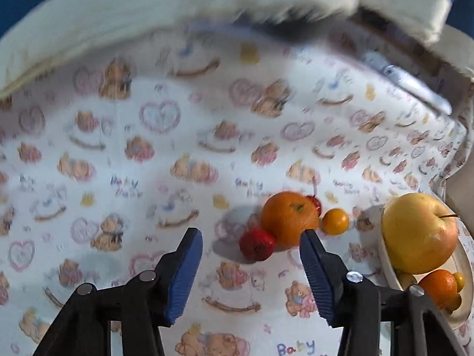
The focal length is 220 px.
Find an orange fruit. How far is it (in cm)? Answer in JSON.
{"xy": [334, 222], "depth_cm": 20.2}
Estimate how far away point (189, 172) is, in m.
0.227
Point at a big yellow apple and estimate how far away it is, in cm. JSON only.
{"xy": [419, 240], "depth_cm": 14.8}
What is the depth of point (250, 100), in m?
0.183
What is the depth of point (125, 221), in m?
0.171
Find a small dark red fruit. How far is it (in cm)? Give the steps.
Position in the image: (257, 245)
Edges: (243, 234), (270, 255)
Size in the image = √((270 − 243)² + (255 − 234)²) = 34 px
Real size ≈ 2.7 cm
Depth = focal length × real size ÷ size in the image = 220 × 2.7 ÷ 34 = 17.5 cm
